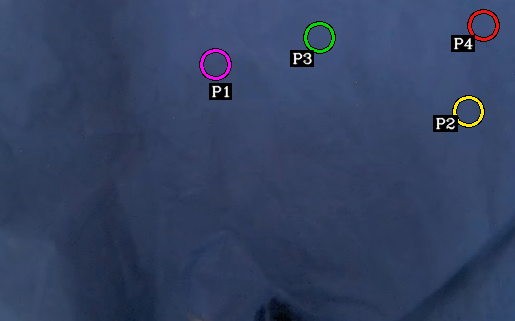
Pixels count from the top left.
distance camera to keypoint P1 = 9.3 cm.
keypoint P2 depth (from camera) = 8.2 cm.
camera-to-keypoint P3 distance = 8.6 cm.
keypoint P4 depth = 7.8 cm.
